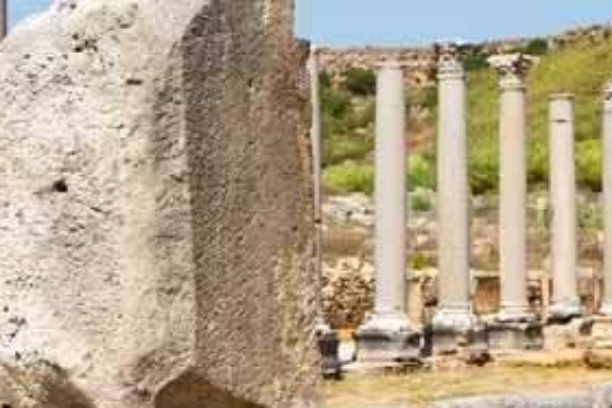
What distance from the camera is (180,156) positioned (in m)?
4.25

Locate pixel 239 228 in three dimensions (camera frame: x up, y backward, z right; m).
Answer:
(-0.07, -4.45, -0.18)

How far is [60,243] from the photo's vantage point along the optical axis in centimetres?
433

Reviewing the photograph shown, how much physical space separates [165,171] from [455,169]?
18.8 meters

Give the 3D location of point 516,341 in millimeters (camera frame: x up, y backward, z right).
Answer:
(-2056, -23981, 3149)

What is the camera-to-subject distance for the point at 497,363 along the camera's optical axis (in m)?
21.8

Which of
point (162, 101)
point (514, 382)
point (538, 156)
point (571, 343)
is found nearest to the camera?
point (162, 101)

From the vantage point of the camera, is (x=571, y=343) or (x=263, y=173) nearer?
(x=263, y=173)

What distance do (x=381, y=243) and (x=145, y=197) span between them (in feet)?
57.2

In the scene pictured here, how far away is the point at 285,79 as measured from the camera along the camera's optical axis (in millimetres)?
4678

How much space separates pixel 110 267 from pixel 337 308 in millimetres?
27302

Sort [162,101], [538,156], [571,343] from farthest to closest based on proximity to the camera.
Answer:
[538,156] → [571,343] → [162,101]

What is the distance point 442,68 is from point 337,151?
55520 mm

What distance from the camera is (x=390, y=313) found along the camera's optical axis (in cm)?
2126

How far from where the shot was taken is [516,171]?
25.1m

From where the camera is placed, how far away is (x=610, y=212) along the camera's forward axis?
28.0 meters

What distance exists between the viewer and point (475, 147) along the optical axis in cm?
7196

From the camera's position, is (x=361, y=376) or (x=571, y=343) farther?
(x=571, y=343)

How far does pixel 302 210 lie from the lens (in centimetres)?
473

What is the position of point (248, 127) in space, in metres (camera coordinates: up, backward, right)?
(0.21, -4.49, -0.16)

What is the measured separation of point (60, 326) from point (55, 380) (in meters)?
0.15

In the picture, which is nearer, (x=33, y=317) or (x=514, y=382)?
(x=33, y=317)

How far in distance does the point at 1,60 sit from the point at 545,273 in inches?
1186
